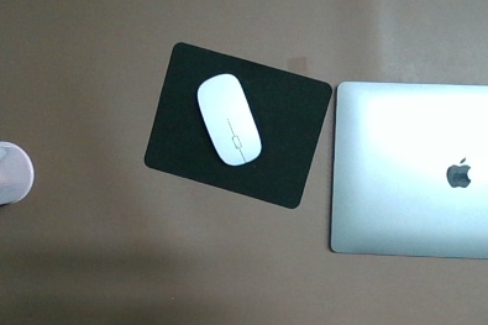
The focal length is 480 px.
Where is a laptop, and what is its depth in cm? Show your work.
Pixel: (449, 171)
Edges: (457, 256), (463, 85)
Apparent span = sqrt((463 - 457)**2 + (256 - 85)**2) = 171 px
Physical span ~ 20.9 cm
Distance from the camera = focal length * physical span / apparent span = 480 * 20.9 / 171 = 58.7 cm
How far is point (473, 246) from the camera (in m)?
0.59
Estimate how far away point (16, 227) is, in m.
0.64
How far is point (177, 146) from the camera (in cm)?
61.3
